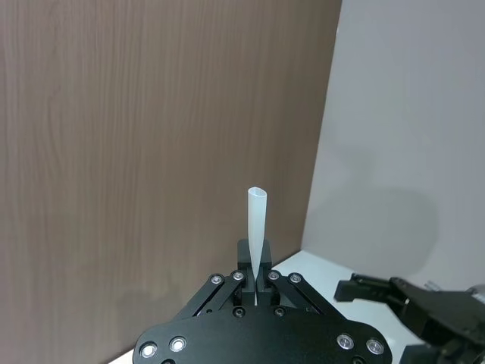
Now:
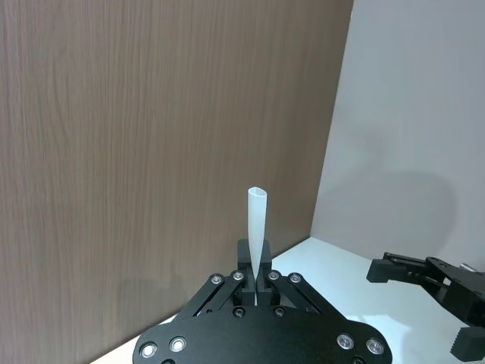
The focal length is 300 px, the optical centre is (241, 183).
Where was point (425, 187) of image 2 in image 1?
[409, 202]
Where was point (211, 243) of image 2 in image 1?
[202, 258]
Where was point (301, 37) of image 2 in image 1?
[287, 61]
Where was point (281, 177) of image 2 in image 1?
[270, 193]
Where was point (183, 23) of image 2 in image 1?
[171, 57]
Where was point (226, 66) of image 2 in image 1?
[214, 93]
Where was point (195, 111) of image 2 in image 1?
[183, 135]
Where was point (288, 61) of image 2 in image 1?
[274, 84]
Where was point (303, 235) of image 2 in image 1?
[294, 249]
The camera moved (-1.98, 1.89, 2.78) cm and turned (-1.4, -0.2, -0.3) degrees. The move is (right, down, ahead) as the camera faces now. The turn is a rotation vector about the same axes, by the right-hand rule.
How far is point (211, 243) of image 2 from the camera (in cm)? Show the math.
Match in image 1: (202, 258)
Lens distortion: small
Without the rotation = (202, 258) rotated by (1.4, 0.2, 0.3) degrees = (203, 250)
Disparity in x = 203 − 211 = -8 px, too small to triangulate
Estimated depth ≈ 53.6 cm
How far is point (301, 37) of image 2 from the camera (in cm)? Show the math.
Match in image 1: (287, 61)
Lens distortion: small
Without the rotation = (287, 61) rotated by (1.4, 0.2, 0.3) degrees = (289, 53)
Disparity in y = 53 − 37 = 16 px
Pixels from centre = 53 − 183 = -130 px
Depth = (focal length × move down − pixels from centre × move ahead) / disparity = (300 × 1.89 − (-130) × 2.78) / 16 = (567 − (-361.4)) / 16 = 928.4 / 16 = 58.0 cm
